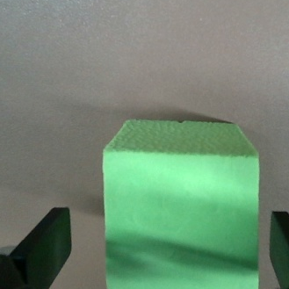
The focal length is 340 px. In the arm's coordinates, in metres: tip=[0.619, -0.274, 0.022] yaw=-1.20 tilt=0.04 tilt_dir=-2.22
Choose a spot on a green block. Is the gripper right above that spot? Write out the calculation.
Green block: pixel (180, 223)
Going straight down, the gripper lands at: (170, 228)
Error right in the picture: about 0.006 m
Error up in the picture: about 0.018 m
Picture right, in the arm's axes = (cos(yaw), sin(yaw)) = (cos(-1.20), sin(-1.20)) = (0.362, -0.932)
Picture up, in the arm's axes = (-sin(yaw), cos(yaw)) = (0.932, 0.362)
Move = error right * picture right + error up * picture up = 0.006 * (0.362, -0.932) + 0.018 * (0.932, 0.362) = (0.019, 0.001) m
Goal = tip + move = (0.619, -0.274) + (0.019, 0.001) = (0.638, -0.273) m
Distance to move = sqrt(0.019^2 + 0.001^2) = 0.019 m
Lined up (within 0.02 m)? 0.019 < 0.02, so yes
